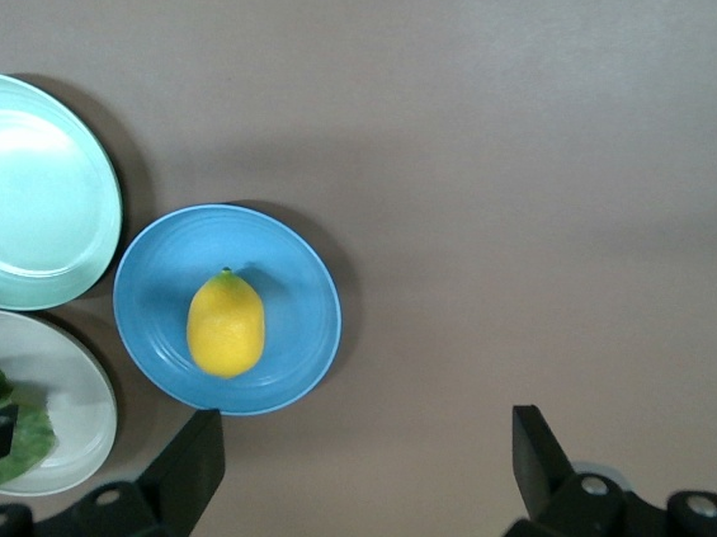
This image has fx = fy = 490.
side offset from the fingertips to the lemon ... Left by 121mm.
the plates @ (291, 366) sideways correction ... Left by 85mm.
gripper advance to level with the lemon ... 212mm.
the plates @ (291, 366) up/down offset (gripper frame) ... Down by 89mm.
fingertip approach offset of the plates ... 266mm.
